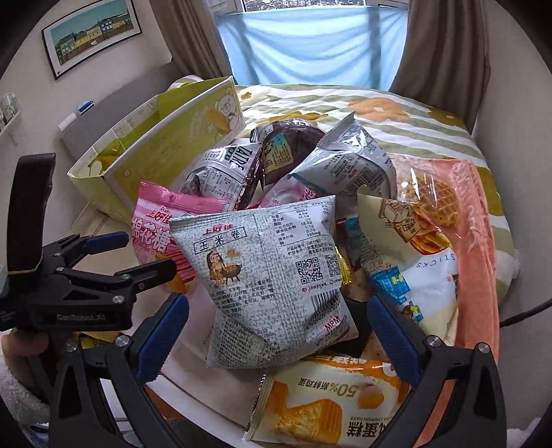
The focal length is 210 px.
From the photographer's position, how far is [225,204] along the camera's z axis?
0.191 metres

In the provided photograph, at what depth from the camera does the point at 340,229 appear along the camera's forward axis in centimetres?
19.1

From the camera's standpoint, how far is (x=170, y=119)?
0.232m

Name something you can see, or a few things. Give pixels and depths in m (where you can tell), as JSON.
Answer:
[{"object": "flat peach-coloured waffle bag", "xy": [459, 206]}, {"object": "grey speckled corn-roll packet", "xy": [269, 276], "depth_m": 0.121}, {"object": "orange-and-white chiffon cake packet", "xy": [321, 407], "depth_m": 0.097}]

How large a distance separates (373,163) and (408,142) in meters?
0.633

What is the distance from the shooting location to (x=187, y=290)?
7.75 inches

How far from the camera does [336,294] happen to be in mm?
126

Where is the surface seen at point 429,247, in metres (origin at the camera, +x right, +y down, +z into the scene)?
(0.113, 0.009, 0.126)

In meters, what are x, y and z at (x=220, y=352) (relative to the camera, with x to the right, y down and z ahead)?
(-0.038, 0.080, 0.127)

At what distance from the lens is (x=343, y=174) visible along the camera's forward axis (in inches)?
6.42

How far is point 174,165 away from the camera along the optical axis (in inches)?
10.62

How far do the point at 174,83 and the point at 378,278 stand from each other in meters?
1.692

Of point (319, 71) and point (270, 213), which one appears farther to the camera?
point (319, 71)

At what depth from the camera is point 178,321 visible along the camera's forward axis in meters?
0.099

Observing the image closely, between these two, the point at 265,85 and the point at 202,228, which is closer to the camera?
the point at 202,228

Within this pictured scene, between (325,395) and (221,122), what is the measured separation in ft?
1.324

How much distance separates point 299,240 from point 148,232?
0.479 feet

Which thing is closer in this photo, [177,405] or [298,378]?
[298,378]
